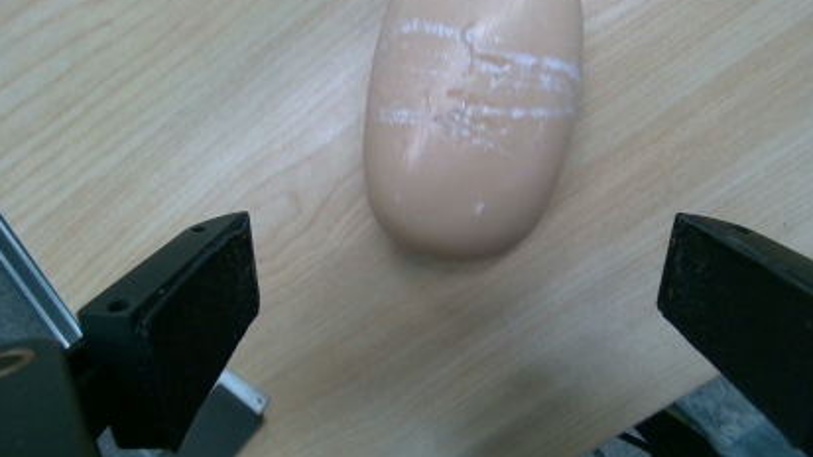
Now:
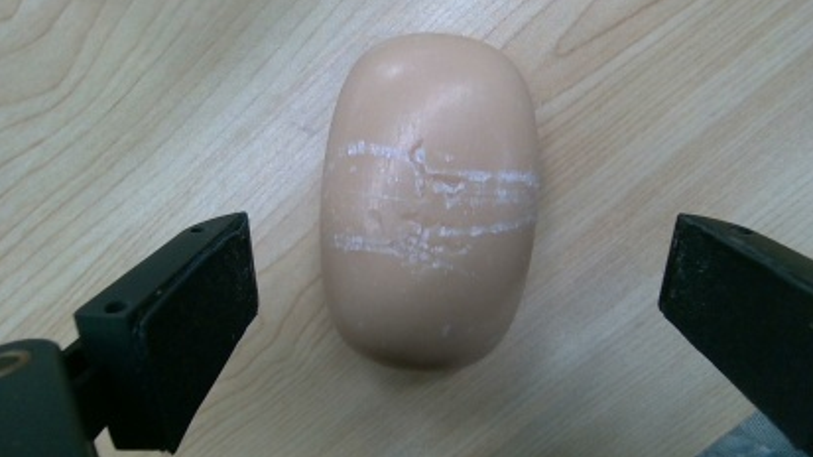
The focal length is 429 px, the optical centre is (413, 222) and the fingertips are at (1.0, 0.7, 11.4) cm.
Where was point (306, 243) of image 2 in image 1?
[350, 130]
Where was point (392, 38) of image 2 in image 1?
out of view
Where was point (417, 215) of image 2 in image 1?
[463, 91]
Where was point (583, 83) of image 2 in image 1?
out of view
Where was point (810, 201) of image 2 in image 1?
out of view
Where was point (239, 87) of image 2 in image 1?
out of view
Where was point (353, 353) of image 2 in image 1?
[384, 243]
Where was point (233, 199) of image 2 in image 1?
[282, 90]
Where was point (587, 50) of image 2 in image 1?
out of view
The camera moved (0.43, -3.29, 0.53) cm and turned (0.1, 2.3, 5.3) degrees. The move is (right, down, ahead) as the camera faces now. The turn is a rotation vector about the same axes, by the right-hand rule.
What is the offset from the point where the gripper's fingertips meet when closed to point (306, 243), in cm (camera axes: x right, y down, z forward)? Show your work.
Match in image 1: (350, 130)
Lens distortion: small
With the camera's turn undone = (350, 130) rotated by (-0.1, -2.3, -5.3) degrees = (324, 137)
Shift in y = 137 − 243 = -106 px
Pixels from centre = 137 − 222 = -85 px
Depth = (focal length × move down − pixels from centre × move ahead) / shift = (429 × (-3.29) − (-85) × 0.53) / (-106) = (-1411.41 − (-45.05)) / (-106) = -1366.36 / (-106) = 12.9 cm
Right of the camera = (x − centre x) × depth / focal length = (306 − 413) × 12.9 / 429 = -3.2 cm
Down from the camera = (y − centre y) × depth / focal length = (243 − 222) × 12.9 / 429 = 0.6 cm
Offset = (right, down, depth) − fingertips = (-3.2, 0.6, 12.9) − (1.0, 0.7, 11.4) = (-4.2, -0.1, 1.5) cm
Is that point where the fingertips would close? maybe
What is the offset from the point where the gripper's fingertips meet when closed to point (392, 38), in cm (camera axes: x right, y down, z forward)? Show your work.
Match in image 1: out of view, so can't triangulate
Depth ≈ 12.0 cm
Right of the camera = (x − centre x) × depth / focal length = (392 − 413) × 12.0 / 429 = -0.6 cm
Down from the camera = (y − centre y) × depth / focal length = (38 − 222) × 12.0 / 429 = -5.1 cm
Offset = (right, down, depth) − fingertips = (-0.6, -5.1, 12.0) − (1.0, 0.7, 11.4) = (-1.6, -5.8, 0.6) cm
Is that point where the fingertips would close? no
